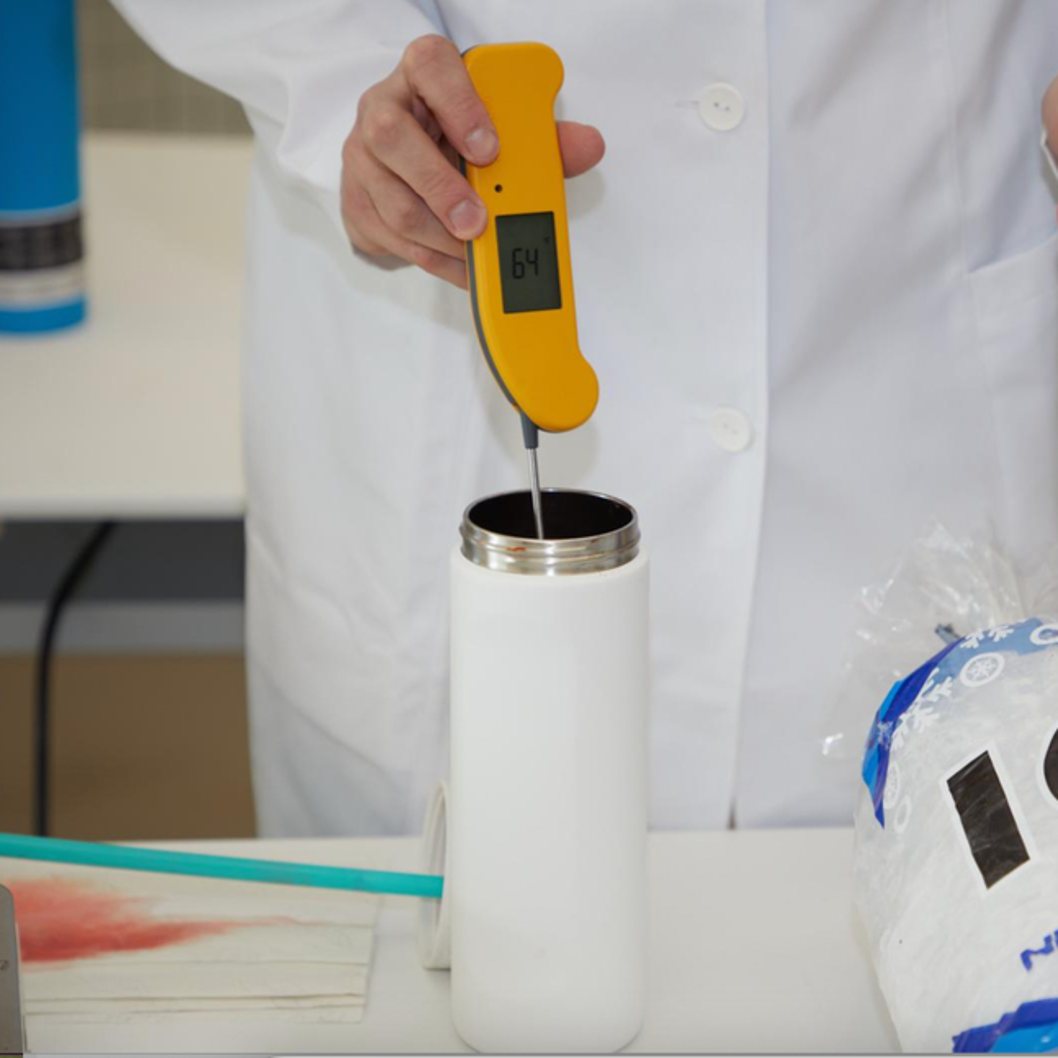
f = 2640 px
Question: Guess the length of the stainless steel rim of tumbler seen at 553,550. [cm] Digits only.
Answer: 6.7

